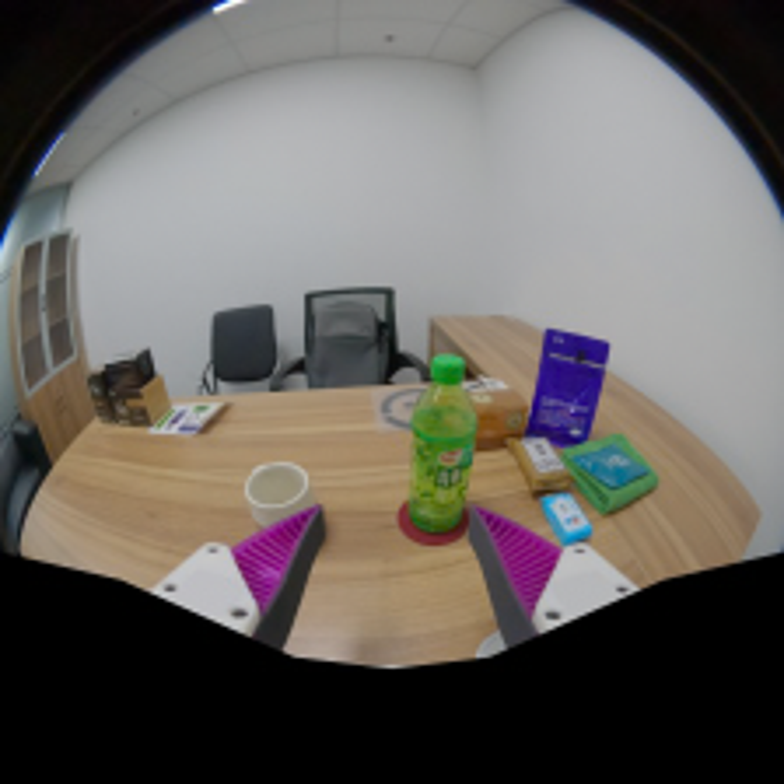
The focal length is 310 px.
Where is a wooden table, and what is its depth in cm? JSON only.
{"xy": [351, 474], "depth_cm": 43.7}
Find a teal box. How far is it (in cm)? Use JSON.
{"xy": [610, 474], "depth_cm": 34.5}
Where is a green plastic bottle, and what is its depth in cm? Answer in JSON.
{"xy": [442, 446], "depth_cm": 28.3}
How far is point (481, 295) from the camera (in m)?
1.725
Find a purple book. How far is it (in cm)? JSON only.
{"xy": [575, 376], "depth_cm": 44.2}
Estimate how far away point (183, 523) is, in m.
0.315
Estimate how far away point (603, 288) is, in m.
0.803
